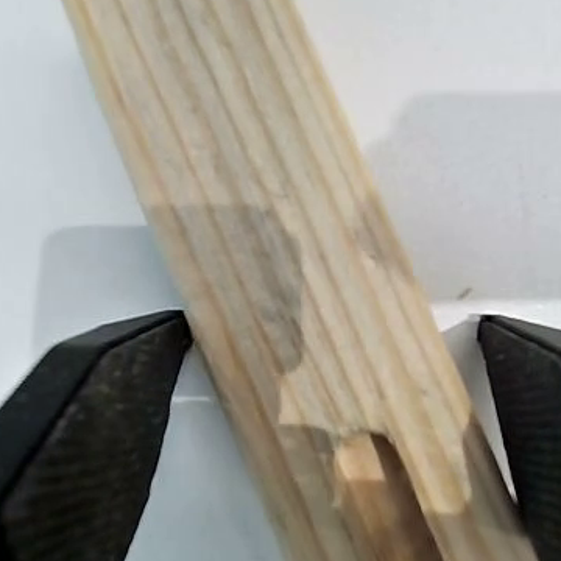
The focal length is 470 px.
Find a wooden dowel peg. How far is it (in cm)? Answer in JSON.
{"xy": [401, 557], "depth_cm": 7.9}
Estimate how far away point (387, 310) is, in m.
0.083
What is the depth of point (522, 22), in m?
0.109
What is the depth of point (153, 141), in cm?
9.5
